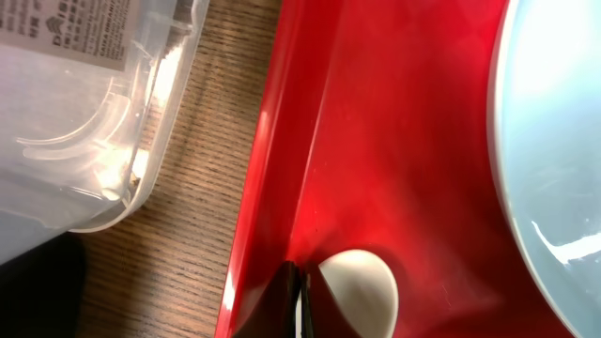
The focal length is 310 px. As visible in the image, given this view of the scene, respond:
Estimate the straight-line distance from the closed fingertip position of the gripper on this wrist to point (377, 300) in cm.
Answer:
2.9

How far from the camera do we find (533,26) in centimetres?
8.4

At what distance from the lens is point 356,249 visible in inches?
3.95

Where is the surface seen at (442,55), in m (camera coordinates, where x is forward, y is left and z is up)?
(0.090, -0.042, 0.034)

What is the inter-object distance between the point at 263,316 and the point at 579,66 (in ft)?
0.35

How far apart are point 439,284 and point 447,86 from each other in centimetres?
6.3

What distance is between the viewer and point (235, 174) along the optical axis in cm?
10.3

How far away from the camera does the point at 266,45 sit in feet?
0.32

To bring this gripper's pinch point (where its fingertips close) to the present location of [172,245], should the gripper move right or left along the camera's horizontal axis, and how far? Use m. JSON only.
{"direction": "left", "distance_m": 0.045}

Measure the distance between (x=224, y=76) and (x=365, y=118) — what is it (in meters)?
0.05

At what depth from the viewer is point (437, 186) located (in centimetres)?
9.5

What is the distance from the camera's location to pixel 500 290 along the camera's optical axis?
98 millimetres

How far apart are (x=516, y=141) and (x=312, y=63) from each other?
0.06 meters

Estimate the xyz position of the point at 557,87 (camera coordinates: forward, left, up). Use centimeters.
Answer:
(8.5, -7.3, 2.3)

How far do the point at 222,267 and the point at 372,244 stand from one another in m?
0.05

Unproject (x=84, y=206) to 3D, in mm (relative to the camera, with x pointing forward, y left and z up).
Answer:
(104, 75, -12)

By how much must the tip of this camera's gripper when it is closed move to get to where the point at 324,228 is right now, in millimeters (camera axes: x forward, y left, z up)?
(5, -9, 14)

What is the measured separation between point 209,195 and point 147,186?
2.2 cm

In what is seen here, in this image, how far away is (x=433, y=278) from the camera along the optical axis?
9.9 cm

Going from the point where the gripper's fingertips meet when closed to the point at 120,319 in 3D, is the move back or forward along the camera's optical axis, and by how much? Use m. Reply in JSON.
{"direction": "forward", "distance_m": 0.019}

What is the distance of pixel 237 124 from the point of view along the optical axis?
100 mm

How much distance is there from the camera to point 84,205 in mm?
104
